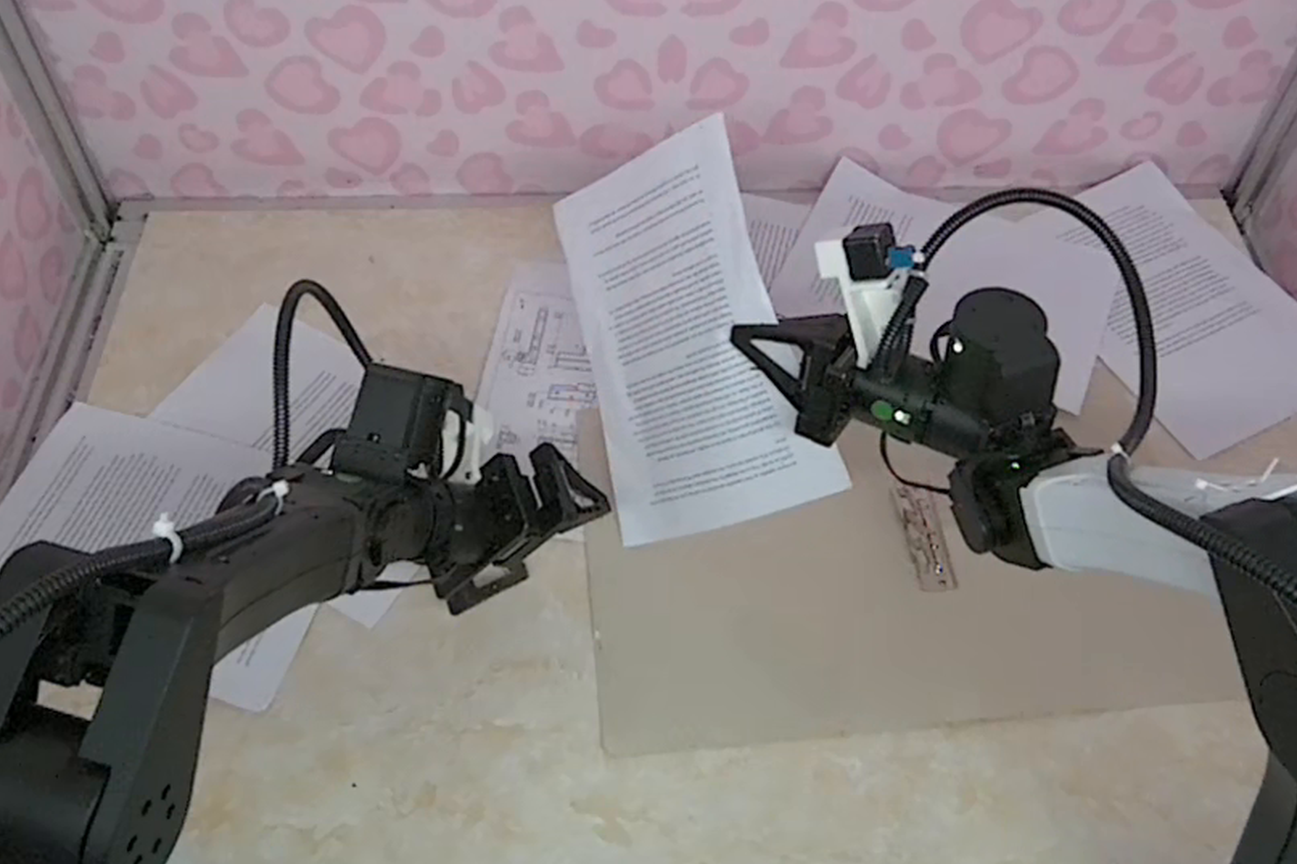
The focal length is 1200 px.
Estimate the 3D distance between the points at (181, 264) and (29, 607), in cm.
78.0
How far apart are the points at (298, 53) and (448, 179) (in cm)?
20.4
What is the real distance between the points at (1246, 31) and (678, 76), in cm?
52.8
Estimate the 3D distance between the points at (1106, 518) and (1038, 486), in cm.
5.4
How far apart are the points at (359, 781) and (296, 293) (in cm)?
35.6
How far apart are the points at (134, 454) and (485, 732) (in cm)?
40.2
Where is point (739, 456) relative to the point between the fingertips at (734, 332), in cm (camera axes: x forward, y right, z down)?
1.6, 0.5, 9.3
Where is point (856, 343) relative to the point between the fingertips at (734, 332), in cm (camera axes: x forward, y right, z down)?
-7.8, 7.4, 0.6
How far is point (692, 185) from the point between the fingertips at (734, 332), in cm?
11.5
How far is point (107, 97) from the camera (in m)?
1.168
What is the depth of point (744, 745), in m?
0.877
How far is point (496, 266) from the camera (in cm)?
118.7
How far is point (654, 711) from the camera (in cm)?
89.9
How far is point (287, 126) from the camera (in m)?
1.200
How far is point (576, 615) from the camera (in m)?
0.948
